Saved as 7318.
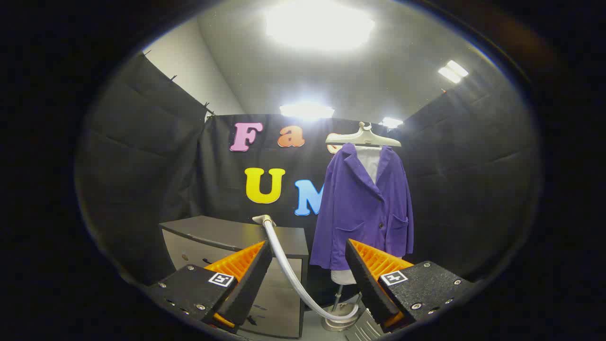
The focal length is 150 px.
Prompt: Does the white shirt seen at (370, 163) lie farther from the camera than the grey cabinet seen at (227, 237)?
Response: yes

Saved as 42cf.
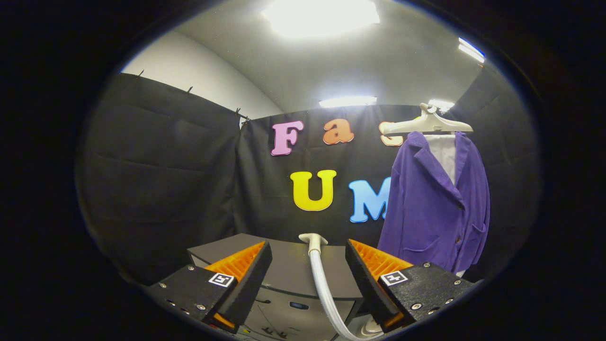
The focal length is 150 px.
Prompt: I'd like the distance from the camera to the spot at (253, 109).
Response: 2.23 metres

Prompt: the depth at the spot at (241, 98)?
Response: 1.88 metres

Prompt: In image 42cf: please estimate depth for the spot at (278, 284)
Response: 0.27 metres

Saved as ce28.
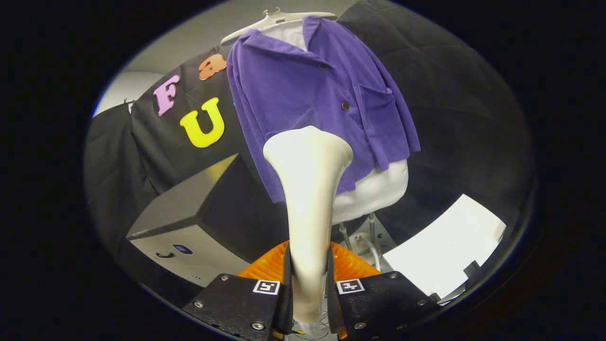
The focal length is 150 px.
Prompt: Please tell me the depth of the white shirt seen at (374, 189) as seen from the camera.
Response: 0.35 metres

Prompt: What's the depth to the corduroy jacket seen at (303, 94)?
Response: 0.29 metres

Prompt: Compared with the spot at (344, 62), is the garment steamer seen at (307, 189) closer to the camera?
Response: yes

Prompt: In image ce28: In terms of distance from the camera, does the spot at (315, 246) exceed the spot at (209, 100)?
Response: no

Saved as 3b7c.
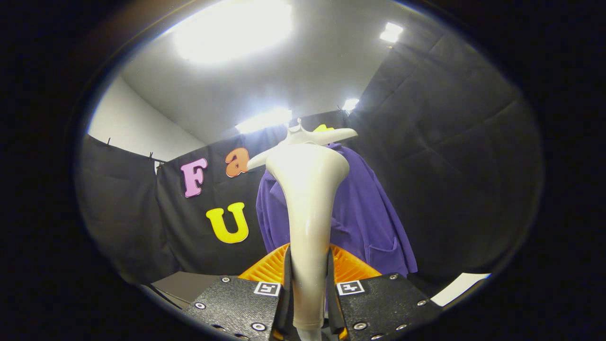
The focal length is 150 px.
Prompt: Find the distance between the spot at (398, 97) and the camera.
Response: 0.66 metres

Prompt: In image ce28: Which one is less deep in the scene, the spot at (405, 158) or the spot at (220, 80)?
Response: the spot at (405, 158)

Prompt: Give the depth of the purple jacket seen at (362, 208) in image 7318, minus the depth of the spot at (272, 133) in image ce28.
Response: 0.23 metres

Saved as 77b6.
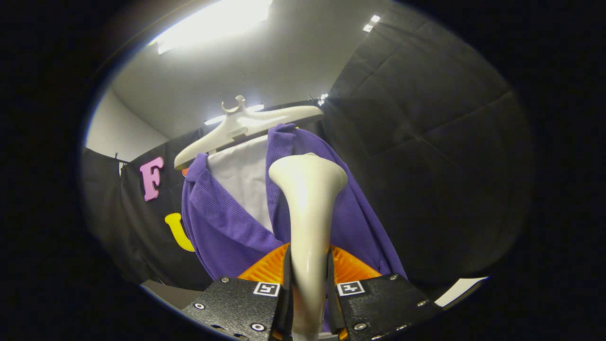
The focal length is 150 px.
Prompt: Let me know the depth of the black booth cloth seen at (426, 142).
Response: 0.44 metres

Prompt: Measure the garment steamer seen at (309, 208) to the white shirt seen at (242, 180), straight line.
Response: 0.18 metres

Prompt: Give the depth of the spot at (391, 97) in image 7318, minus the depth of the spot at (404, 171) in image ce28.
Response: 2.10 metres

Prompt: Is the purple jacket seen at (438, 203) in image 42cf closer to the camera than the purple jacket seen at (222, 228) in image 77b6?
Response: no

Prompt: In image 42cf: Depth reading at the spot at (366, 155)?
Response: 0.99 metres

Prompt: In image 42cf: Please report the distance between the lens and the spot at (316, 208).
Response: 0.99 metres

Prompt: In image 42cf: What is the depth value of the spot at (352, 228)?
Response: 0.90 metres

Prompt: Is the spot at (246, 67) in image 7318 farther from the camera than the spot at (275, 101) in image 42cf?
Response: no

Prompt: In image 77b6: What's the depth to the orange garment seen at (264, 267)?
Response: 0.09 metres

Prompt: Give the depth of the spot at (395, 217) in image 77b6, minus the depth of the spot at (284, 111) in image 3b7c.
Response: -2.39 metres

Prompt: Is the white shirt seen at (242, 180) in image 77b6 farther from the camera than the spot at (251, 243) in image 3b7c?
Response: no

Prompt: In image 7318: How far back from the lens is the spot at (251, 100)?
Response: 2.96 metres

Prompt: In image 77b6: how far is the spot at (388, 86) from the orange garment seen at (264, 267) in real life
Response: 0.79 metres

